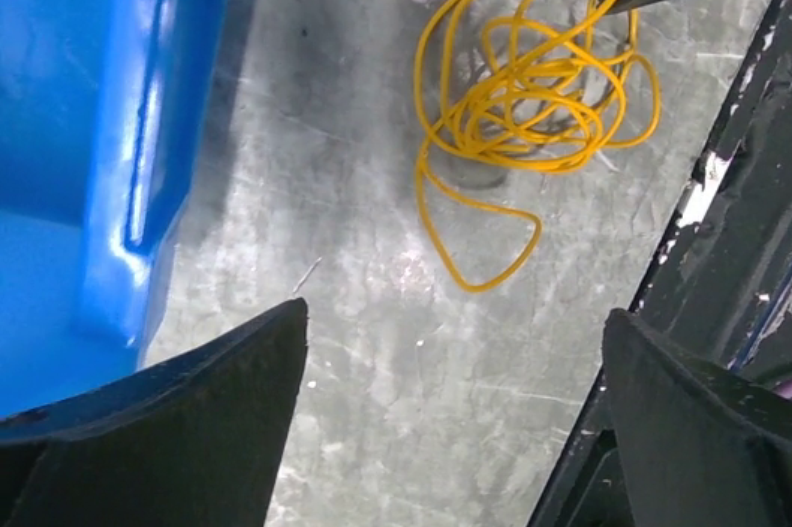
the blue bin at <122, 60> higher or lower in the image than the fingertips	higher
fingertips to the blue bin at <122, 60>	9.1 cm
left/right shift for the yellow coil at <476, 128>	0.5 cm right
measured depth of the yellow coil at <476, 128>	19.0 cm
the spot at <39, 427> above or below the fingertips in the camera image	below
